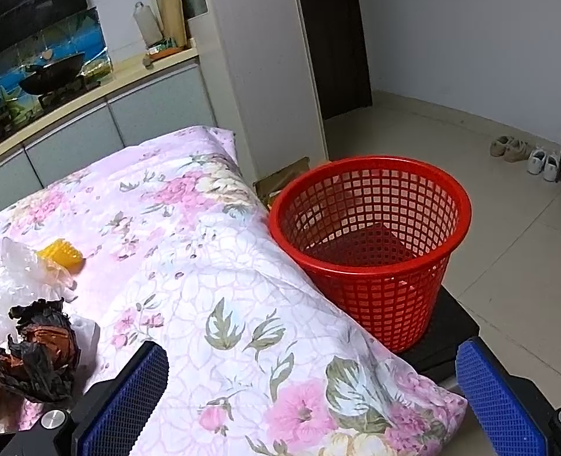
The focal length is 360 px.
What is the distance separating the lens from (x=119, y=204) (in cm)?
45.4

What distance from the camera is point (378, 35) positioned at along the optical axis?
2.169 metres

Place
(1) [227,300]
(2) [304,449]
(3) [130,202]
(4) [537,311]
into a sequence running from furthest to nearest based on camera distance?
(4) [537,311] → (3) [130,202] → (1) [227,300] → (2) [304,449]

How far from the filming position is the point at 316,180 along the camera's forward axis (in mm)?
430

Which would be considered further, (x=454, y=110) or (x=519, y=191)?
(x=454, y=110)

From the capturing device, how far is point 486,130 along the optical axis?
1.810m

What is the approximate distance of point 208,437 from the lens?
179 millimetres

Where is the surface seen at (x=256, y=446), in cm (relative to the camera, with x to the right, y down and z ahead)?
(-1.6, 11.8, 16.9)

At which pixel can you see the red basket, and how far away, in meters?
(371,236), 0.480 meters

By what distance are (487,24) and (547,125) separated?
62.8 cm

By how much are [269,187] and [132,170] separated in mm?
830

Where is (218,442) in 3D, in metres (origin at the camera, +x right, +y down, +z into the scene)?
(-0.037, 0.120, 0.175)

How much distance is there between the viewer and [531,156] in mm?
1409

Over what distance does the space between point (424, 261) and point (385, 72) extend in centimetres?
242.2

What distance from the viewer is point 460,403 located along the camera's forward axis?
0.698 feet

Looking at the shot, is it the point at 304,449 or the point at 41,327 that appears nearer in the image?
the point at 304,449

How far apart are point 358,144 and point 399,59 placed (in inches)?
29.87

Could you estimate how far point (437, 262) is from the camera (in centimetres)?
27.7
